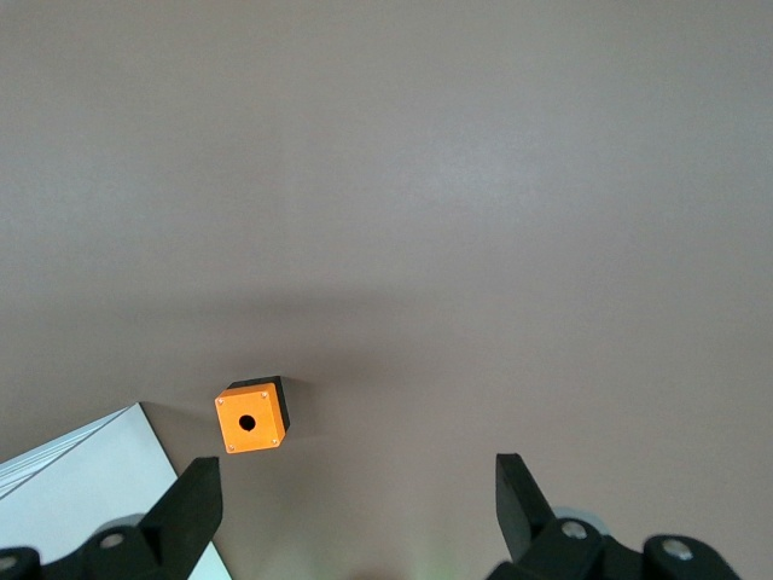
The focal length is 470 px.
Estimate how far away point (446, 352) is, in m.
0.652
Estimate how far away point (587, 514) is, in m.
0.683
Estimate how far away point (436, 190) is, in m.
0.618
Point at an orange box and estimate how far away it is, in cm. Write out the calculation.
Location: (254, 417)
Endpoints: (245, 381), (259, 449)
Span in pixels = √((259 − 245)² + (449 − 381)²) = 69 px
True span ≈ 9.2 cm
Depth = focal length × true span ÷ span in pixels = 470 × 9.2 ÷ 69 = 62.7 cm
